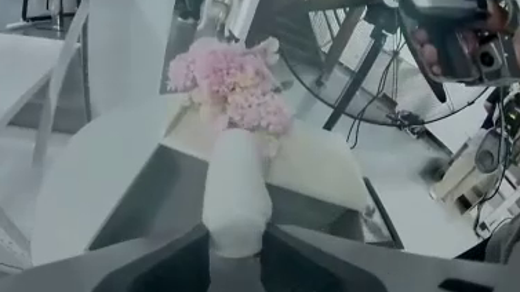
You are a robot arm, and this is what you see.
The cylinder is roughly 3.5 cm across.
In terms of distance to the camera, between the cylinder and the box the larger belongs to the box.
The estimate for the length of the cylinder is 7.6 cm.
